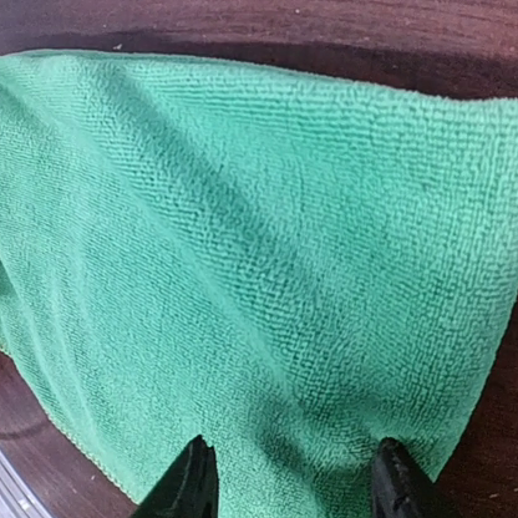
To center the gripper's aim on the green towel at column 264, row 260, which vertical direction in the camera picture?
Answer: up
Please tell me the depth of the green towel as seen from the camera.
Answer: 9.2 cm
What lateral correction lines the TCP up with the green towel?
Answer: left 0.6 cm
